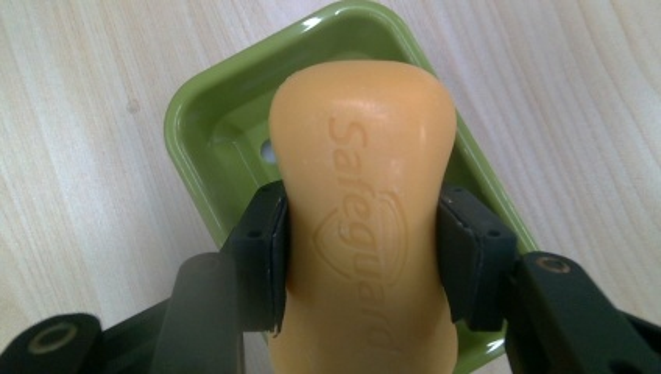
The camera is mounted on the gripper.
Camera distance of pixel (558, 100)? Tell me briefly.
Depth: 14.8 cm.
What's the distance to pixel (409, 86) from the camera position? Tell me briefly.
Close to 7.6 cm.
What's the distance to the orange soap bar at (362, 203) from the camera position? Answer in a sentence.
Its depth is about 7.5 cm.
Point to a glossy green dish, then give the depth in centimeters.
(211, 133), 12.9 cm
